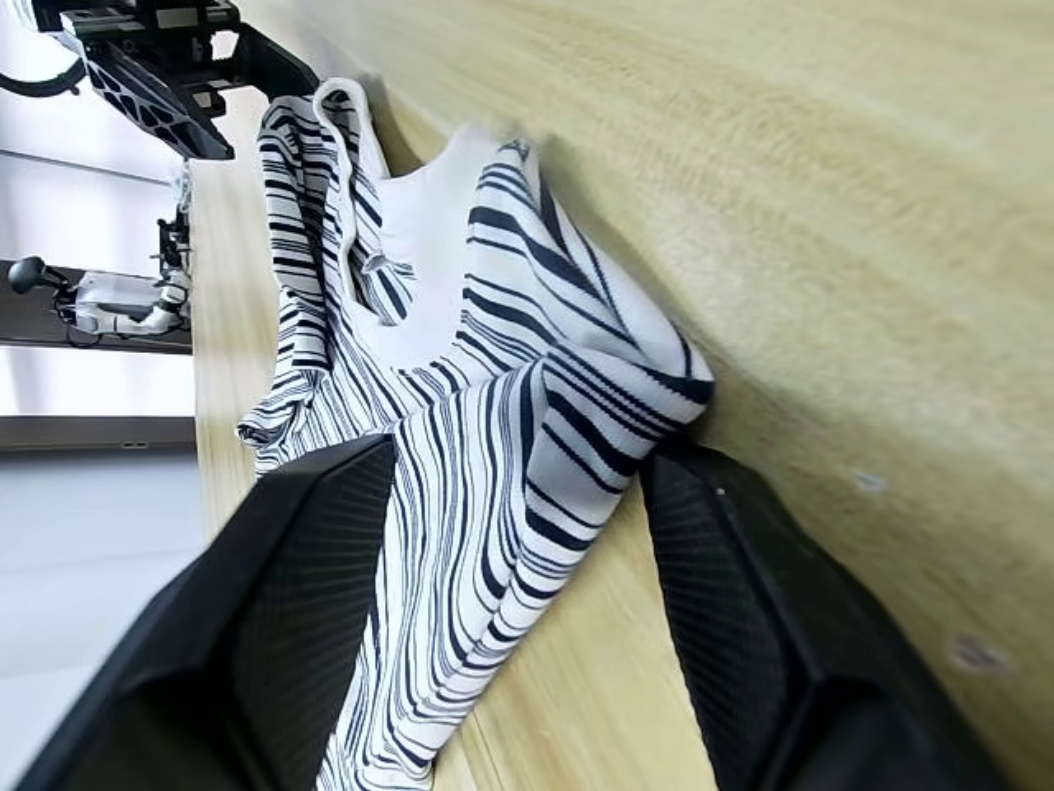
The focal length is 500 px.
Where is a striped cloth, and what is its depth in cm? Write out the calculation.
Location: (452, 317)
Endpoints: (453, 729), (494, 142)
Size in the image = √((494 − 453)² + (729 − 142)²) = 588 px
True size ≈ 16.6 cm
Depth = focal length × true size / size in the image = 500 × 16.6 / 588 = 14.1 cm
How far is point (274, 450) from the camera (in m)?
0.334
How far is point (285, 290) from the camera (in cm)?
25.5
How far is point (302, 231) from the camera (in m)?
0.248
